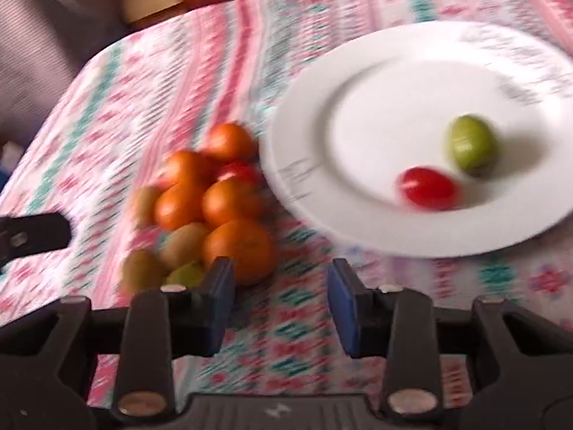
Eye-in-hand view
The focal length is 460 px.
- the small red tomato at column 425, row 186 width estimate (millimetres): 19
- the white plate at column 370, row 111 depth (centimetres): 28.5
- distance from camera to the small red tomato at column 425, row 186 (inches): 8.3
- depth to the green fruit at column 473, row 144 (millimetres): 210
